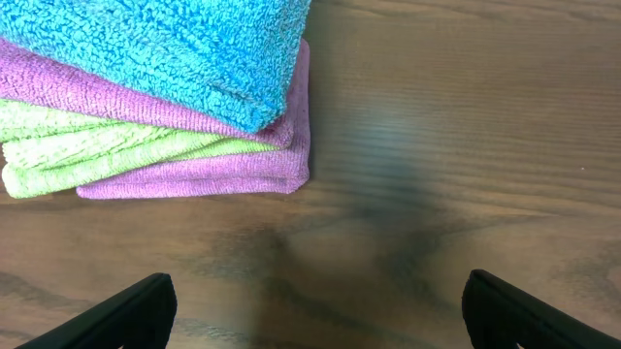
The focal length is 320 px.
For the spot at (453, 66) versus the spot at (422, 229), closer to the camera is the spot at (422, 229).
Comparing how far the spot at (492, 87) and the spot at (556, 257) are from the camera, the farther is the spot at (492, 87).
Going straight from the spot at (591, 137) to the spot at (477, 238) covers 11.9 centimetres.
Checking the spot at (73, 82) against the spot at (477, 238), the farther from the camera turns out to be the spot at (477, 238).
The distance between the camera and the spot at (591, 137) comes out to 21.7 centimetres.
